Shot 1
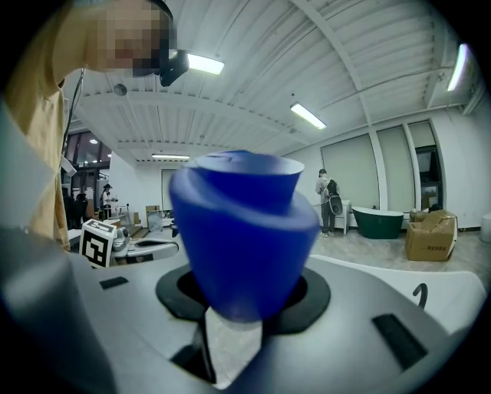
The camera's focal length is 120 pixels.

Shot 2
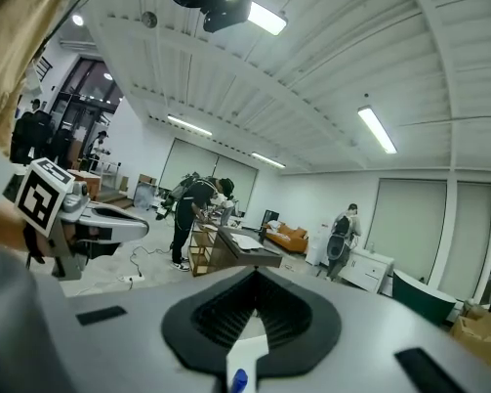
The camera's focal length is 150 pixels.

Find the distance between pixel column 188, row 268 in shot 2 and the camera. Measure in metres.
1.93 m.
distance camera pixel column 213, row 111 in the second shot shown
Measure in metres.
3.08 m.
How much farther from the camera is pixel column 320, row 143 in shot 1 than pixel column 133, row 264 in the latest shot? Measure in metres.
1.58 m.
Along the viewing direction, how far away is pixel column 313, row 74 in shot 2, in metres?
1.37 m.
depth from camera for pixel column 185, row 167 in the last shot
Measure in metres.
5.07 m.
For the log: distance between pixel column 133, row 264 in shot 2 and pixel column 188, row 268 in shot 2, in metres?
0.73 m.
